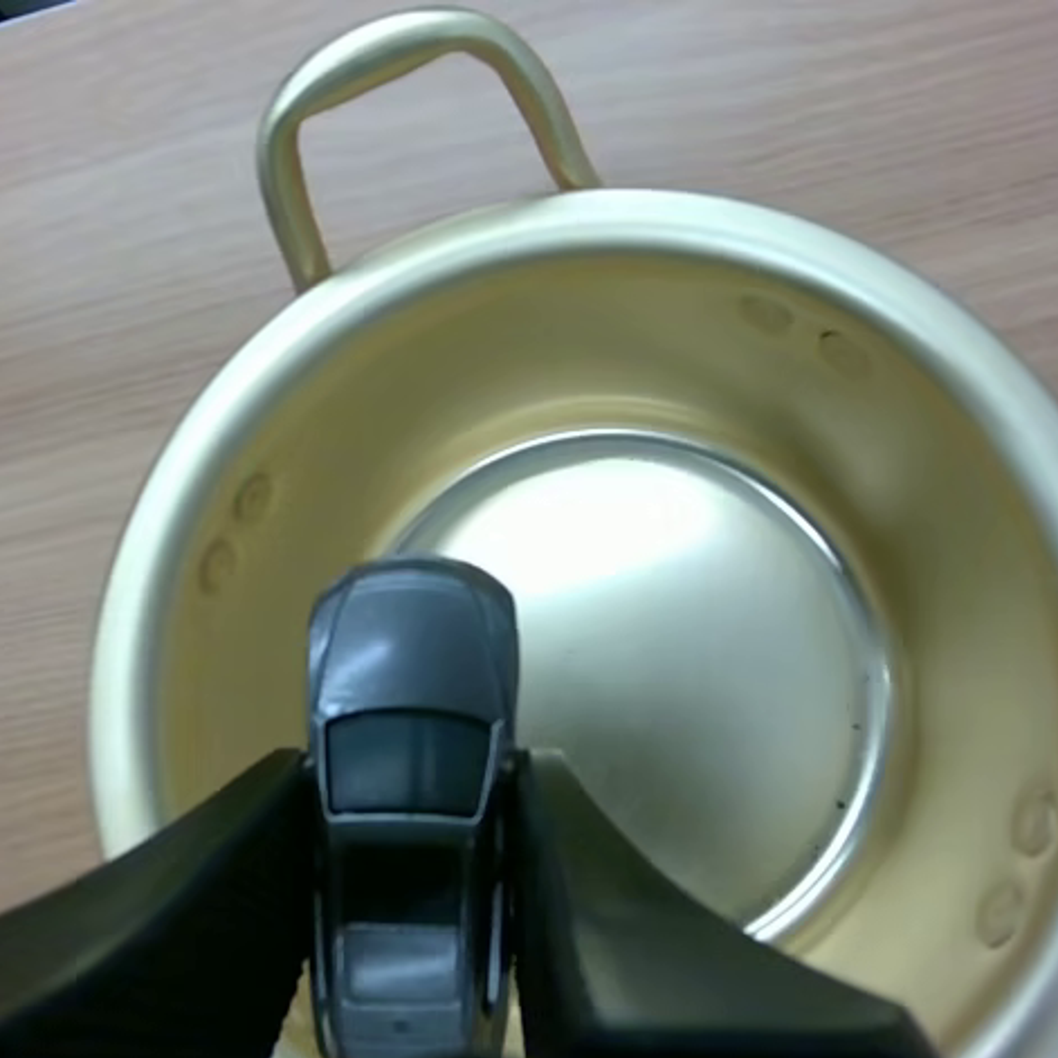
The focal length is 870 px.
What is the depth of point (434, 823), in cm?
10.2
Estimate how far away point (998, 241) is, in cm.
21.0
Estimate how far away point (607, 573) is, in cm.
20.5
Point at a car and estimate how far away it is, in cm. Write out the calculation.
Position in the image: (412, 742)
Edge pixels: (320, 814), (502, 814)
Apparent size = 502 - 320 = 182 px
Physical size: about 2.2 cm
Depth = focal length * physical size / apparent size = 870 * 2.2 / 182 = 10.5 cm
